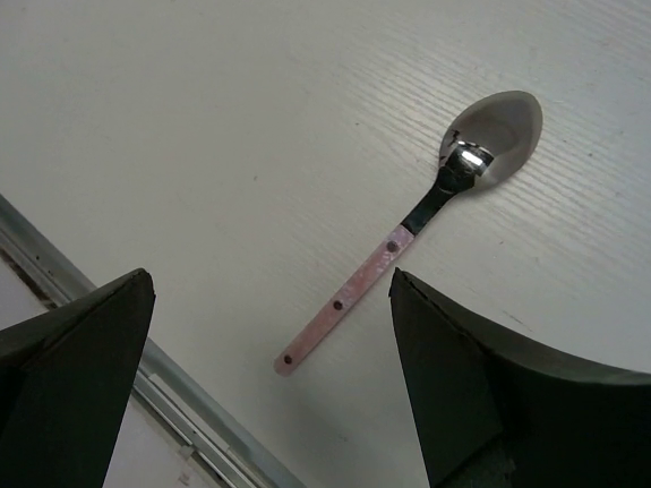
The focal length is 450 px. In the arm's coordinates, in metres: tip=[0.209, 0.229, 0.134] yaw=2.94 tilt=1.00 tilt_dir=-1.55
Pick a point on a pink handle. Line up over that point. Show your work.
Pink handle: pixel (399, 238)
Spot straight below the gripper: (345, 274)
Offset right in the picture ≈ 0.031 m
Offset up in the picture ≈ 0.021 m
Picture right, in the arm's axes = (cos(yaw), sin(yaw)) = (cos(2.94), sin(2.94)) = (-0.980, 0.200)
Picture up, in the arm's axes = (-sin(yaw), cos(yaw)) = (-0.200, -0.980)
Move = offset right × picture right + offset up × picture up = 0.031 × (-0.980, 0.200) + 0.021 × (-0.200, -0.980) = (-0.035, -0.014) m
Target = tip + move = (0.209, 0.229) + (-0.035, -0.014) = (0.174, 0.215) m
Length of the move = √((-0.035)² + (-0.014)²) = 0.038 m
Lined up before the move (within 0.02 m)? 0.038 ≥ 0.02, so no
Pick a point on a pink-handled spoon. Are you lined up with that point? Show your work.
Pink-handled spoon: pixel (491, 138)
Spot straight below the gripper: (345, 274)
Offset right in the picture ≈ 0.081 m
Offset up in the picture ≈ 0.073 m
Picture right, in the arm's axes = (cos(yaw), sin(yaw)) = (cos(2.94), sin(2.94)) = (-0.980, 0.200)
Picture up, in the arm's axes = (-sin(yaw), cos(yaw)) = (-0.200, -0.980)
Move = offset right × picture right + offset up × picture up = 0.081 × (-0.980, 0.200) + 0.073 × (-0.200, -0.980) = (-0.094, -0.055) m
Target = tip + move = (0.209, 0.229) + (-0.094, -0.055) = (0.115, 0.174) m
Length of the move = √((-0.094)² + (-0.055)²) = 0.109 m
Lined up (within 0.02 m)? 0.109 ≥ 0.02, so no
